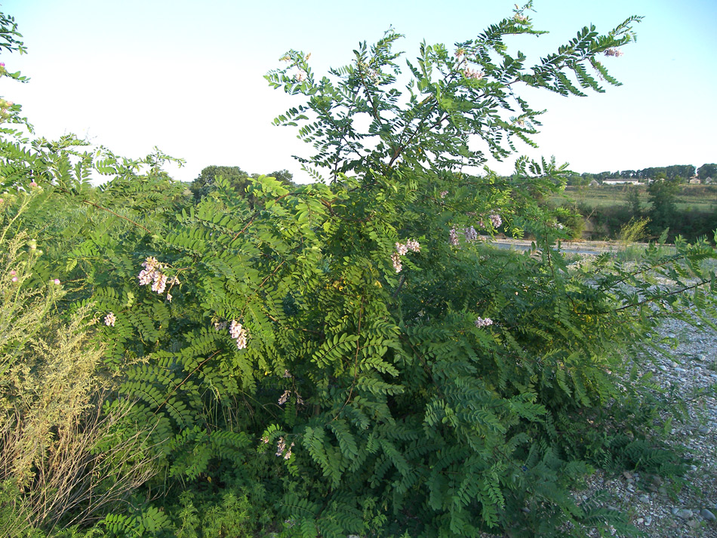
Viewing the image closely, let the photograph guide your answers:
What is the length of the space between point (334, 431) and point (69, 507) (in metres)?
1.33

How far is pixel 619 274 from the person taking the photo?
9.67 ft

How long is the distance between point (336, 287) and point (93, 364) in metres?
1.29

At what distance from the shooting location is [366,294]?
2.50m

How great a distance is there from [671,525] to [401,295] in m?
1.95

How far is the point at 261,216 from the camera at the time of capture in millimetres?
2188

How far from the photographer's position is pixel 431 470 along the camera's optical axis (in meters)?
2.47

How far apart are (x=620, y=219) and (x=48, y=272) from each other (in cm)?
2246

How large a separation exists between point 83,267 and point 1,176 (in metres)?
0.60

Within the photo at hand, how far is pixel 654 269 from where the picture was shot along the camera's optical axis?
9.21 ft

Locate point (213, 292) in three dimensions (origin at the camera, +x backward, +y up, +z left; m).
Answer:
(-1.96, -0.10, 0.62)

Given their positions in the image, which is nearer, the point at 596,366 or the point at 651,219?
the point at 596,366

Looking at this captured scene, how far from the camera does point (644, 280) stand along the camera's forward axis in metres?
2.81

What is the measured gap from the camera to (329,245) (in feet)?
8.04

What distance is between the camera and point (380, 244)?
2.26 metres

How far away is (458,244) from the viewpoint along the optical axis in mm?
2723

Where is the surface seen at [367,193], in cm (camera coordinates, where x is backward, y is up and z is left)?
(-249, 41, -5)

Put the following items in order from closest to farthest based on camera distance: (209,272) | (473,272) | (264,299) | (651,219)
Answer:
(209,272) < (264,299) < (473,272) < (651,219)

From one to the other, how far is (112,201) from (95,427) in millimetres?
1246

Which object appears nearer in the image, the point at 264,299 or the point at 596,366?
the point at 264,299

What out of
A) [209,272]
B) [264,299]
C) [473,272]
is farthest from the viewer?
[473,272]

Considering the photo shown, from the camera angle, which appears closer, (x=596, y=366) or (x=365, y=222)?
(x=365, y=222)

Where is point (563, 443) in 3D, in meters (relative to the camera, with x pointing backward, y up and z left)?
(-3.09, -1.17, -1.37)
